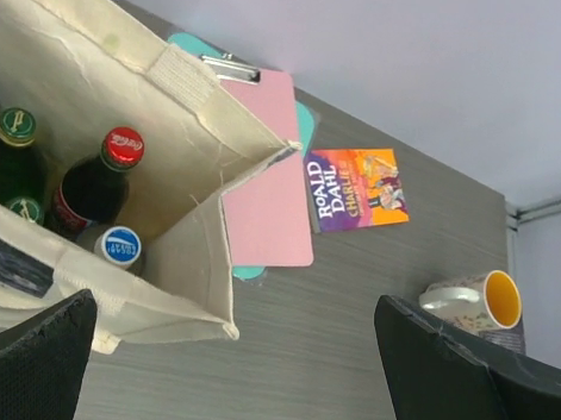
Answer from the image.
Reading the image from its left edge, does the red cap at (x=123, y=143) come later than the green-capped bottle at (x=8, y=164)? Format: JSON
=> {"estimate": "yes"}
Suppose the robot is aiming for the red cap at (x=123, y=143) but is positioned above the green-capped bottle at (x=8, y=164) by mistake. To fix this, should it move right or left? Format: JSON
=> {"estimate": "right"}
Which side of the image centre has room free of the canvas bag at (x=54, y=50), right or left? Format: JSON
=> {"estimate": "right"}
